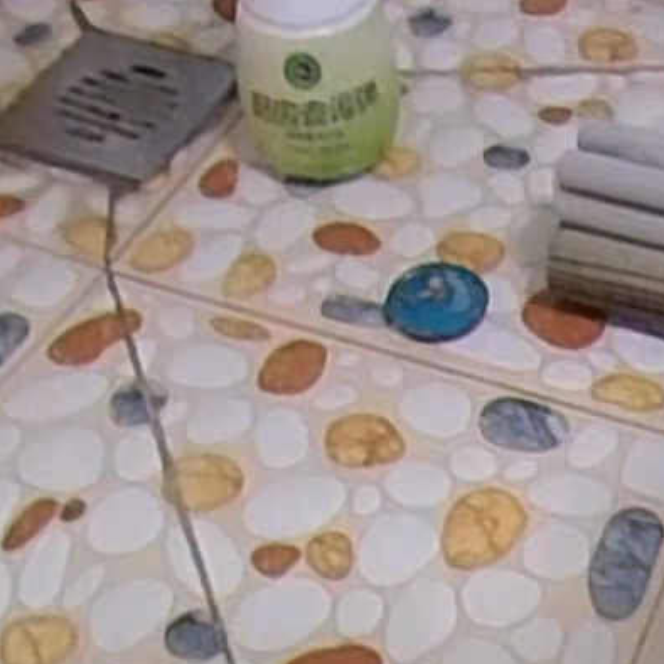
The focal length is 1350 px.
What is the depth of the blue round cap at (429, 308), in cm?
60.9
